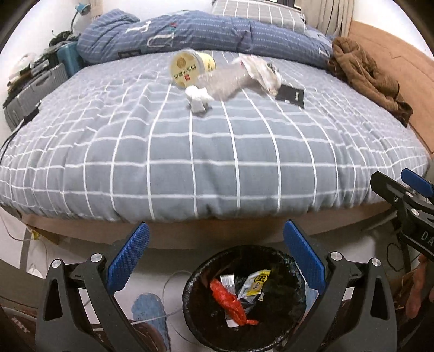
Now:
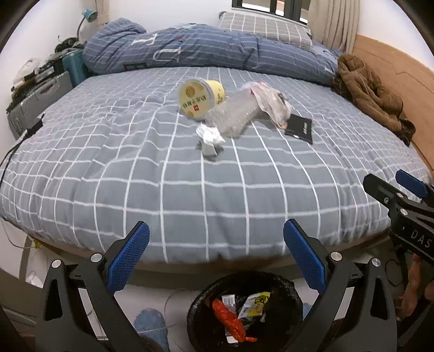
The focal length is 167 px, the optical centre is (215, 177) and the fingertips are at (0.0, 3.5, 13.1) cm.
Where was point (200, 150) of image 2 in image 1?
[189, 109]
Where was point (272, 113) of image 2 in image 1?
[262, 80]
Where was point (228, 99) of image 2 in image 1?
[218, 69]
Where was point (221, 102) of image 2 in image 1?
[211, 70]
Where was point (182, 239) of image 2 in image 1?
[169, 190]
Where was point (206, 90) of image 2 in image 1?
[196, 59]
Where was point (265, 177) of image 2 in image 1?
[255, 129]
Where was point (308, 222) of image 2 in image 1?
[303, 175]
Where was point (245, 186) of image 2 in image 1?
[234, 136]
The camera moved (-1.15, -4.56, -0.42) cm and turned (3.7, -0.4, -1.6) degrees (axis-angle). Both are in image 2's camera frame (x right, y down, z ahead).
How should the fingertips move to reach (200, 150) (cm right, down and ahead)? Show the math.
Same point in image 1: (189, 109)
Lens distortion: too large to triangulate
Depth ≈ 24.0 cm
Right of the camera ≈ -2.3 cm
Down from the camera ≈ -4.0 cm
Offset = (right, down, depth) − fingertips = (-2.3, -4.0, 24.0) − (0.0, 3.5, 13.1) = (-2.3, -7.5, 10.9) cm
Would the fingertips close on that exact spot? no
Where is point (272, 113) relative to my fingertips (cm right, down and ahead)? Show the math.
Same point in image 1: (262, 80)
Lens distortion: too large to triangulate
Depth ≈ 29.6 cm
Right of the camera ≈ 11.0 cm
Down from the camera ≈ -12.7 cm
Offset = (right, down, depth) − fingertips = (11.0, -12.7, 29.6) − (0.0, 3.5, 13.1) = (11.0, -16.2, 16.5) cm
Would the fingertips close on that exact spot? no
